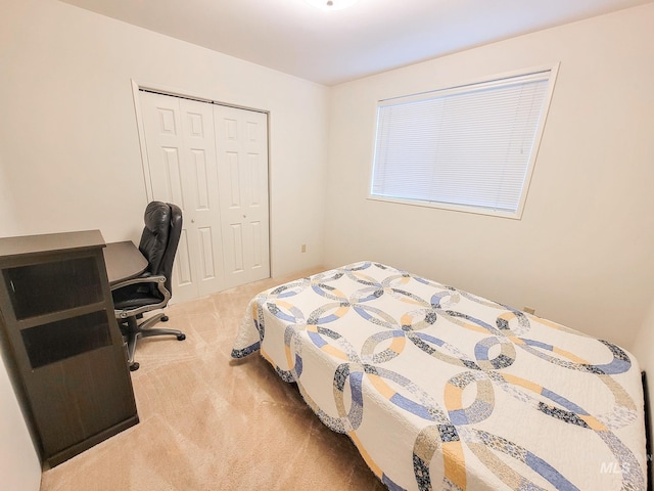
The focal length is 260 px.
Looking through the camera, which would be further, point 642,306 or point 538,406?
point 642,306

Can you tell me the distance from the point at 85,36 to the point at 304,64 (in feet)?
5.64

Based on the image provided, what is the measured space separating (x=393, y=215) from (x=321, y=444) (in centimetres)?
229

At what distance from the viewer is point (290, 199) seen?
134 inches

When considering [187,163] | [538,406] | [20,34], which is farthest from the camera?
[187,163]

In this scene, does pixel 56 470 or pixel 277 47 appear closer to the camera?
pixel 56 470

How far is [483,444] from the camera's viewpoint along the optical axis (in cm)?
87

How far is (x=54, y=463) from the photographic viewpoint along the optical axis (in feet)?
4.06

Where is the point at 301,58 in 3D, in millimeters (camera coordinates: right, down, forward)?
(-239, -1783, 2514)

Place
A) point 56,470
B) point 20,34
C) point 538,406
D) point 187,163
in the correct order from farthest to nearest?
1. point 187,163
2. point 20,34
3. point 56,470
4. point 538,406

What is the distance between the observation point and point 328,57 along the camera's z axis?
247 cm

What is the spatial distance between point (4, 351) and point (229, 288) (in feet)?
6.63

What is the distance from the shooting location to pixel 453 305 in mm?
1758

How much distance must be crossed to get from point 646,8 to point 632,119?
2.03 feet

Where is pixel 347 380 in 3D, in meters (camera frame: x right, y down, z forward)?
(0.09, 0.60, 1.18)

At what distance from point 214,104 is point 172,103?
37 cm

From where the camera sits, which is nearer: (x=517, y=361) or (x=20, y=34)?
(x=517, y=361)

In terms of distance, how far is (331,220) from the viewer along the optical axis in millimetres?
3770

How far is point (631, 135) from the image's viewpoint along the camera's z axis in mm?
1705

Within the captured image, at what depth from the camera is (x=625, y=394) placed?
3.54 feet

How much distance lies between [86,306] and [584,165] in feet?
10.3

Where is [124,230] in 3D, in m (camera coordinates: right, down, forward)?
(-1.77, -0.13, 2.30)

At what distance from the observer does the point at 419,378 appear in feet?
3.74
